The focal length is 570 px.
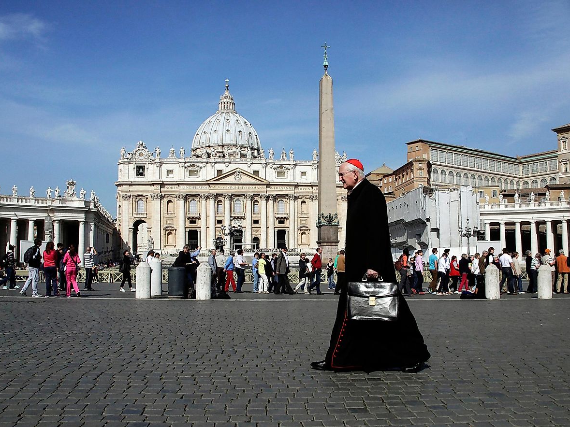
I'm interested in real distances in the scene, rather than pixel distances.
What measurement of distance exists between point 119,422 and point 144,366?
6.30 ft

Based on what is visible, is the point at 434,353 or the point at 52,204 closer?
the point at 434,353

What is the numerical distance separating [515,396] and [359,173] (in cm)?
246

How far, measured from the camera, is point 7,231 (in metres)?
61.4

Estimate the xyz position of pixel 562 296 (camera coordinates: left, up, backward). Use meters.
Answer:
(-7.95, -2.38, -16.23)

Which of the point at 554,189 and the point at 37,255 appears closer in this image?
the point at 37,255

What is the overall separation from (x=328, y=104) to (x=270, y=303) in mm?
10322

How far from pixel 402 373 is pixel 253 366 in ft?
4.92

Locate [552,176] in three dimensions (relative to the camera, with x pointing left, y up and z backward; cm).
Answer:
(-3669, 513, -7746)

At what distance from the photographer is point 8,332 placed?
27.0ft

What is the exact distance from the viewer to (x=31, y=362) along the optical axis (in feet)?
19.6

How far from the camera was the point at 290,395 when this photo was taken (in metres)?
4.65

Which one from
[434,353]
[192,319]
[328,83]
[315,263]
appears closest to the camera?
[434,353]

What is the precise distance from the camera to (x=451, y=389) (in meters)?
4.82

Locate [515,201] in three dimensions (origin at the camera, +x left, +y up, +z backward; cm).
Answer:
(-2370, 122, -5818)

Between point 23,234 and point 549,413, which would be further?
point 23,234

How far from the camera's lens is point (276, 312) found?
1143 cm

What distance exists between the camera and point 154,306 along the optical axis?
41.6ft

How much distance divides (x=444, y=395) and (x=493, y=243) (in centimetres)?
3166

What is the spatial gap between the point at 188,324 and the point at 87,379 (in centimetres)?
412

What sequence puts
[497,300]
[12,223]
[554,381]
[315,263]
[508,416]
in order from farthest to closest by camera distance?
[12,223] → [315,263] → [497,300] → [554,381] → [508,416]

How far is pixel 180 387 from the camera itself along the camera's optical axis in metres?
4.94

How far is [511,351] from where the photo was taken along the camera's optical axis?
6586 millimetres
